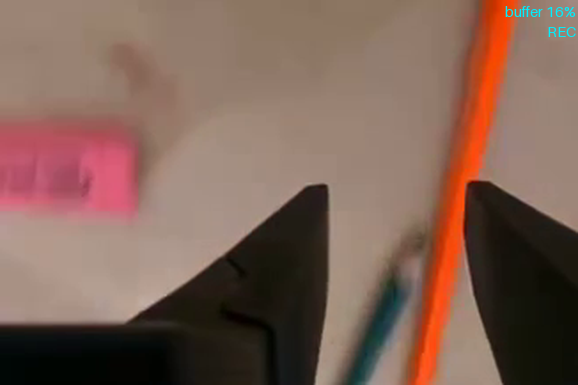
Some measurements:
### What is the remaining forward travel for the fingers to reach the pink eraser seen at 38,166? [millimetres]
Projected onto the approach axis, the distance from the fingertips to the pink eraser seen at 38,166 comes to 37 mm.

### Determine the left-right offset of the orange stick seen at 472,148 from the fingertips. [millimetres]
In the left-right direction, the orange stick seen at 472,148 is displaced from the claw by 25 mm right.

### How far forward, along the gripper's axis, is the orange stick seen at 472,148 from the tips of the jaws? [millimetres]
The approach-axis offset between the TCP and the orange stick seen at 472,148 is 45 mm.

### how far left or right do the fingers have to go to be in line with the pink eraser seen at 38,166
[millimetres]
The lateral shift required before the jaws line up with the pink eraser seen at 38,166 is 89 mm left.

